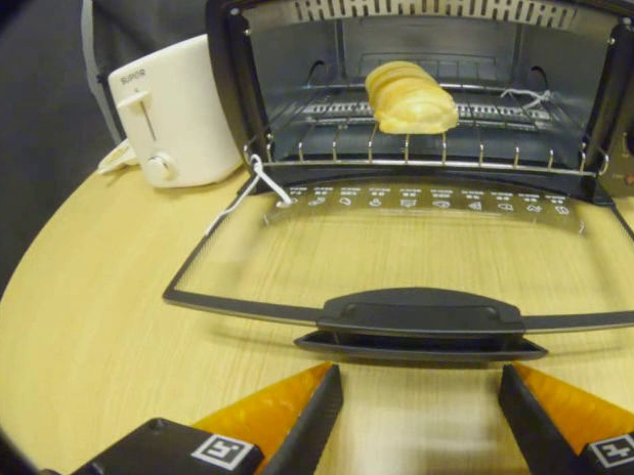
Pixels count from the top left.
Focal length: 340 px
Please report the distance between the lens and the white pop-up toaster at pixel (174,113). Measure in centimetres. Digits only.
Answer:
24.0
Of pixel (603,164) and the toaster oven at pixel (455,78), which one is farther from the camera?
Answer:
toaster oven at pixel (455,78)
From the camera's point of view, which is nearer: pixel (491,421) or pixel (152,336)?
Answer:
pixel (491,421)
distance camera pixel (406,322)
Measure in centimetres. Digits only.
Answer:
11.4
